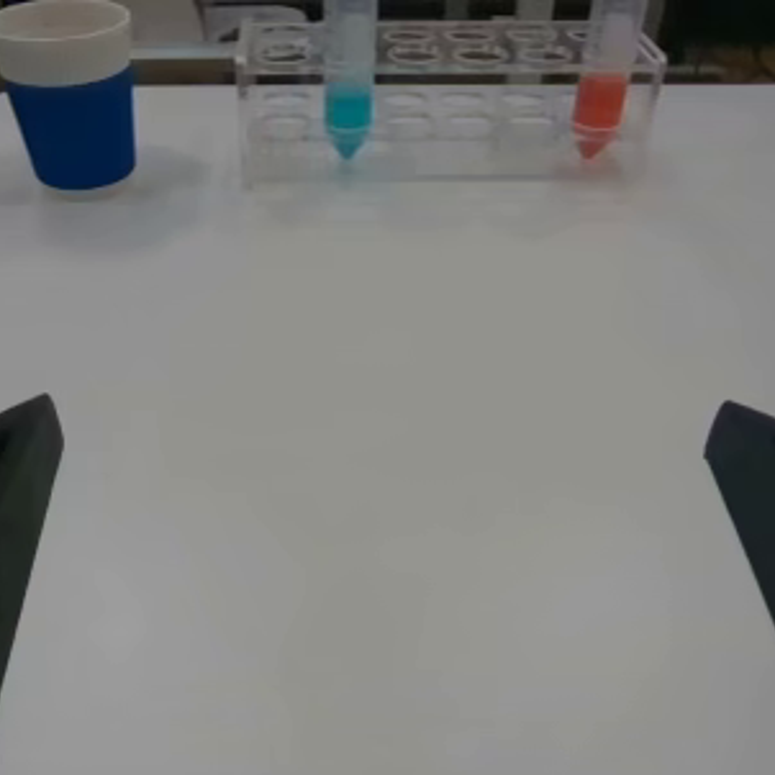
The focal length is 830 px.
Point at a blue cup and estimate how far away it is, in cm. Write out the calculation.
Location: (62, 119)
Endpoints: (11, 98), (132, 93)
Size in pixels = sqrt((132 - 11)^2 + (98 - 93)^2) = 121 px
Real size: about 6.5 cm
Distance = focal length * real size / size in pixels = 830 * 6.5 / 121 = 44.6 cm
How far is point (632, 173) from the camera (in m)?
0.51
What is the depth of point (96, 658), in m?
0.26
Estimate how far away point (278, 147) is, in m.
0.52
